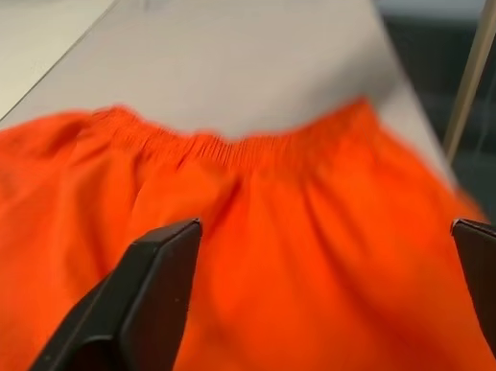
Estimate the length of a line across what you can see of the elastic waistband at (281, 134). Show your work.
Actual span ≈ 19.0 cm
Edges: (109, 140), (378, 132)
Span in pixels = √((378 - 109)² + (140 - 132)²) = 269 px
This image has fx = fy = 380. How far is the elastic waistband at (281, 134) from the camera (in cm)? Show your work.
Depth = focal length · actual span / span in pixels = 380 · 19.0 / 269 = 26.8 cm
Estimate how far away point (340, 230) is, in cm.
20.2
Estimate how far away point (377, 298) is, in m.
0.17
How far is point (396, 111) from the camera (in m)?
0.32
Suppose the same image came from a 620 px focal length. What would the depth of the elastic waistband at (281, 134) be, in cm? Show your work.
Depth = focal length · actual span / span in pixels = 620 · 19.0 / 269 = 43.8 cm
